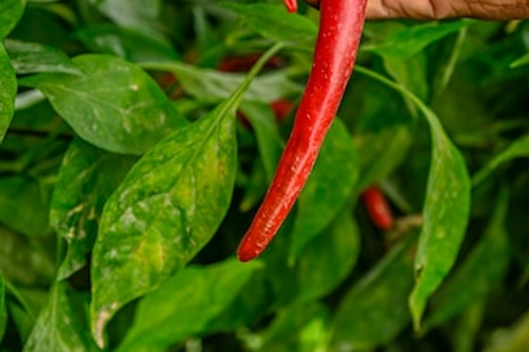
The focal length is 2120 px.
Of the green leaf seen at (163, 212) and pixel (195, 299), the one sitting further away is pixel (195, 299).
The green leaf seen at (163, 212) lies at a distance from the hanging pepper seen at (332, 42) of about 0.10 m.
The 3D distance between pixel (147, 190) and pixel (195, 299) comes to 0.16 m.
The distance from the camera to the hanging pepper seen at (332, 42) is 0.72 m.
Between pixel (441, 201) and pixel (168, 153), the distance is 0.12 m.
